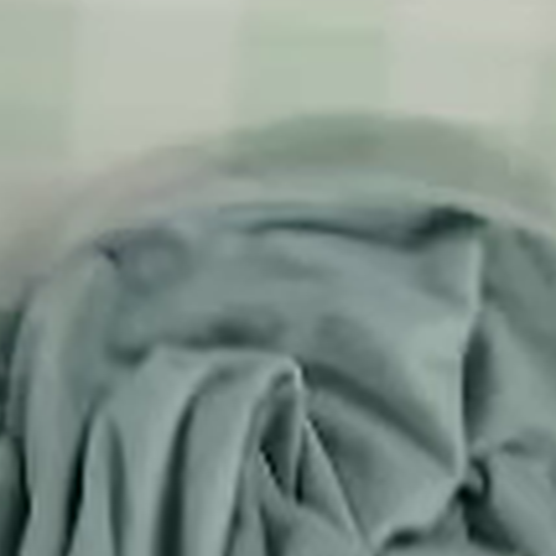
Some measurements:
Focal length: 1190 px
The estimated depth of pixel <142, 163> from the camera is 31.5 cm.
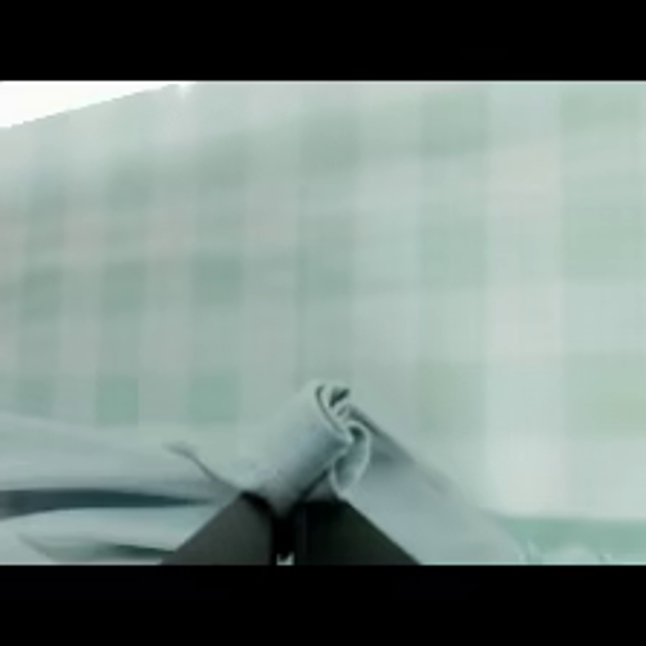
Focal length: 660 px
The estimated depth of pixel <312, 122> from the camera is 42.7 cm.
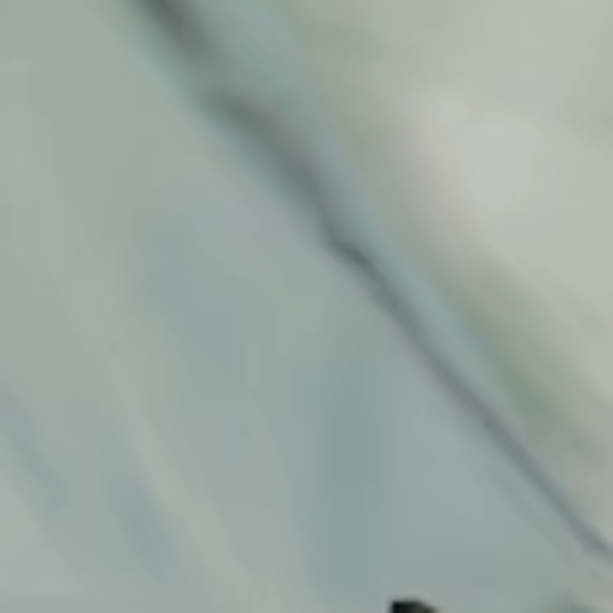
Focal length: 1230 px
The estimated depth of pixel <180, 233> from the camera is 38.5 cm.
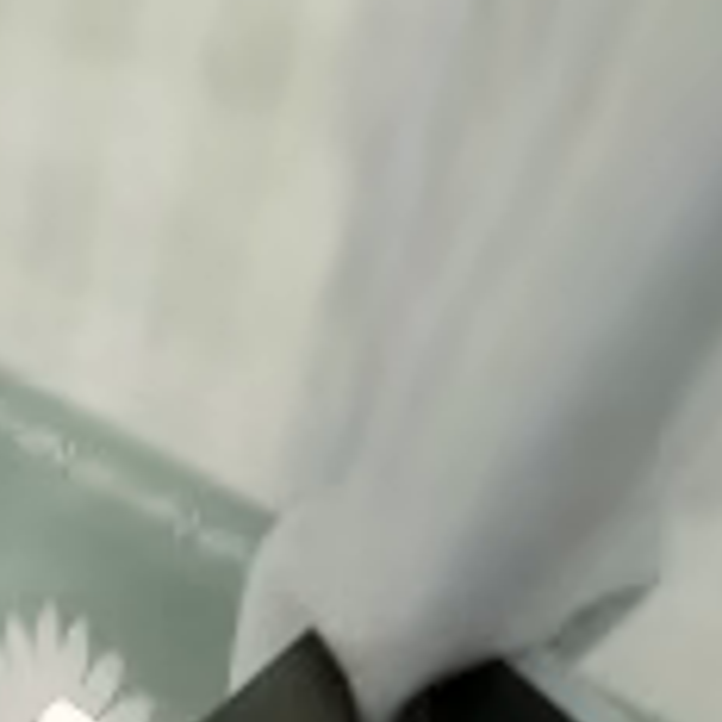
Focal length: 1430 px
The estimated depth of pixel <77, 413> from the camera is 53.8 cm.
